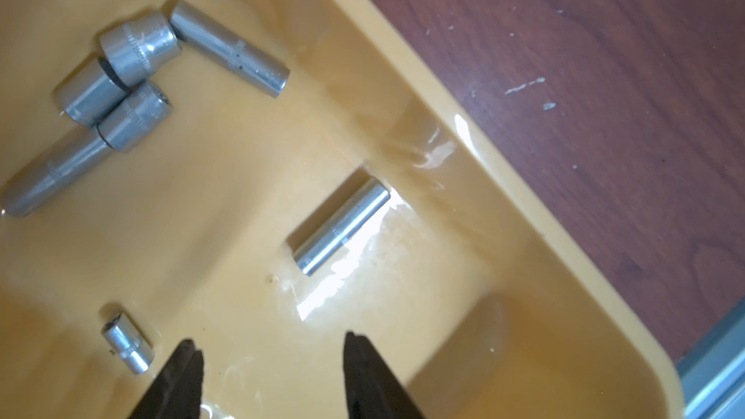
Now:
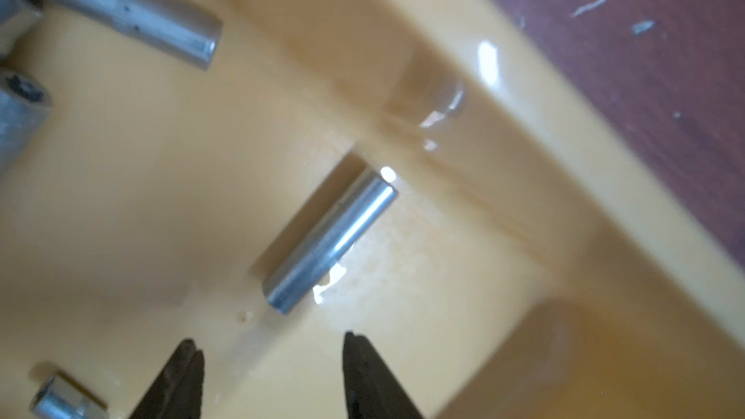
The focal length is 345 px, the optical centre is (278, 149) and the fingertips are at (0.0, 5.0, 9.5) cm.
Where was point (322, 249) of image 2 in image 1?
[336, 234]
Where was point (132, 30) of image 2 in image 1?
[237, 68]
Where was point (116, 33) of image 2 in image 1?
[225, 69]
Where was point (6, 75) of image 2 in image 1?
[152, 85]
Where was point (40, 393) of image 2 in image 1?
[109, 324]
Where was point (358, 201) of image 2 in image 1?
[362, 201]
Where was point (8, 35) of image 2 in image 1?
[163, 60]
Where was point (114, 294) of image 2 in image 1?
[179, 250]
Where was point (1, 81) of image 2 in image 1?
[152, 87]
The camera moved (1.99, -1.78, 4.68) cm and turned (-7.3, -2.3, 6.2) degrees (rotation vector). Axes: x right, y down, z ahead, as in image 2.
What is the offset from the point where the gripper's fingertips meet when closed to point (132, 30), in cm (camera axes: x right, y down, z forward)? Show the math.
Match in image 1: (237, 68)
Lens distortion: small
With the camera's turn undone = (237, 68) rotated by (7.3, 2.3, -6.2) degrees = (238, 25)
Shift in x = 238 - 132 = 106 px
Pixels from centre = 238 - 278 = -40 px
Depth = (focal length * move right - pixels from centre * move ahead) / shift = (345 * 1.99 - (-40) * 4.68) / 106 = (686.55 - (-187.2)) / 106 = 873.75 / 106 = 8.2 cm
Right of the camera = (x - centre x) * depth / focal length = (132 - 278) * 8.2 / 345 = -3.5 cm
Down from the camera = (y - centre y) * depth / focal length = (30 - 149) * 8.2 / 345 = -2.8 cm
From the fingertips = (right, down, depth) - fingertips = (-3.5, -2.8, 8.2) - (0.0, 5.0, 9.5) = (-3.5, -7.8, -1.3) cm
Between the fingers? no
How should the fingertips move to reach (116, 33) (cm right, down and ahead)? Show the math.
Match in image 1: (225, 69)
Lens distortion: small
With the camera's turn undone = (225, 69) rotated by (7.3, 2.3, -6.2) degrees = (226, 27)
Shift in x = 226 - 116 = 110 px
Pixels from centre = 226 - 278 = -52 px
Depth = (focal length * move right - pixels from centre * move ahead) / shift = (345 * 1.99 - (-52) * 4.68) / 110 = (686.55 - (-243.36)) / 110 = 929.91 / 110 = 8.5 cm
Right of the camera = (x - centre x) * depth / focal length = (116 - 278) * 8.5 / 345 = -4.0 cm
Down from the camera = (y - centre y) * depth / focal length = (33 - 149) * 8.5 / 345 = -2.9 cm
From the fingertips = (right, down, depth) - fingertips = (-4.0, -2.9, 8.5) - (0.0, 5.0, 9.5) = (-4.0, -7.9, -1.0) cm
Between the fingers? no
